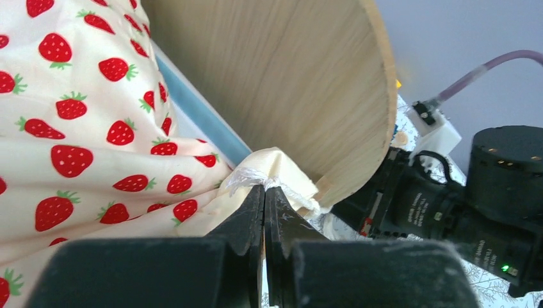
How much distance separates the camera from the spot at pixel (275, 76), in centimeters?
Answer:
approx. 21.6 cm
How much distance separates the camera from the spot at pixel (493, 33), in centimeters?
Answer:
approx. 44.6 cm
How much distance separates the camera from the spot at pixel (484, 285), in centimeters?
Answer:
approx. 40.3 cm
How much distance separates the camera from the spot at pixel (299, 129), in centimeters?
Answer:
approx. 23.3 cm
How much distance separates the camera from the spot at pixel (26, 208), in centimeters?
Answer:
approx. 12.0 cm
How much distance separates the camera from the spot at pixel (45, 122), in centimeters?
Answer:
approx. 14.7 cm
